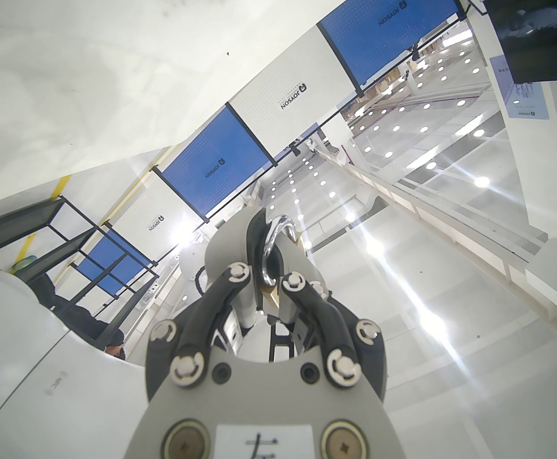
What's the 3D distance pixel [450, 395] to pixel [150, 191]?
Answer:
About 8943 mm.
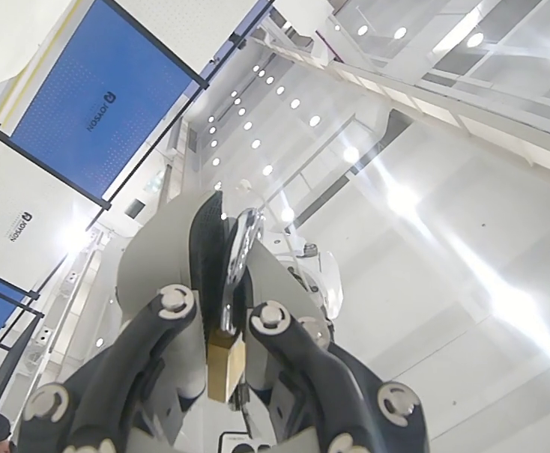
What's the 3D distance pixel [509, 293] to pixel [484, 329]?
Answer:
About 857 mm.
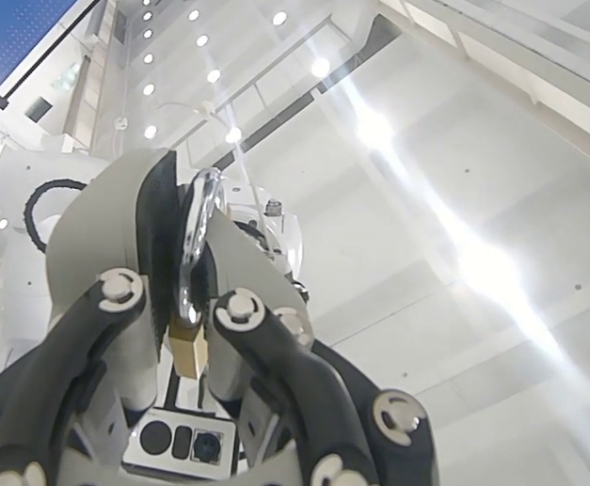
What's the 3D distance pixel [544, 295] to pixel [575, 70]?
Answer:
About 3289 mm.
